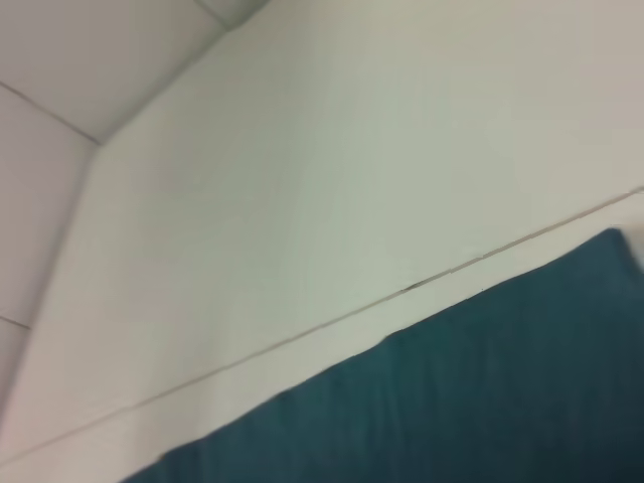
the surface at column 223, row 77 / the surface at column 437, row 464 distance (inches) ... 27.8
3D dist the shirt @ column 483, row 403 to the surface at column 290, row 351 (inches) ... 7.4
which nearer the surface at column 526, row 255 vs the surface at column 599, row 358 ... surface at column 599, row 358
